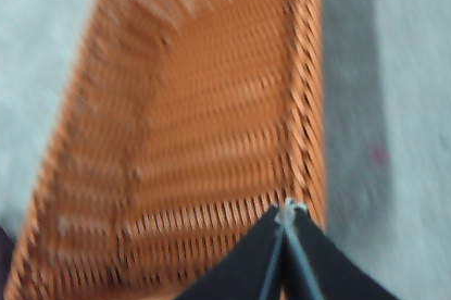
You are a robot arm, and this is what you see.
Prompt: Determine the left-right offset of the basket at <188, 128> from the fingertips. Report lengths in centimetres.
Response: Looks like 7.1 cm to the left.

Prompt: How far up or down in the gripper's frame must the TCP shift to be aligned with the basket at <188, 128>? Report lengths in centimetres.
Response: Go 5.8 cm down.

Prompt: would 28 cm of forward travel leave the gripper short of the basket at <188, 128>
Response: No

